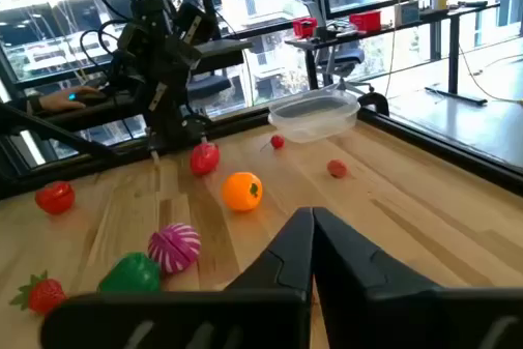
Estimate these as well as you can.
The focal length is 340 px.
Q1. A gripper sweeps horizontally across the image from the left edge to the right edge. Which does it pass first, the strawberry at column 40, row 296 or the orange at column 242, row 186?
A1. the strawberry

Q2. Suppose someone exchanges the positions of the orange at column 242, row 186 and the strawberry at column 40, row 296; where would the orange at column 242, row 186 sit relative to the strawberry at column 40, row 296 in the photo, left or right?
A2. left

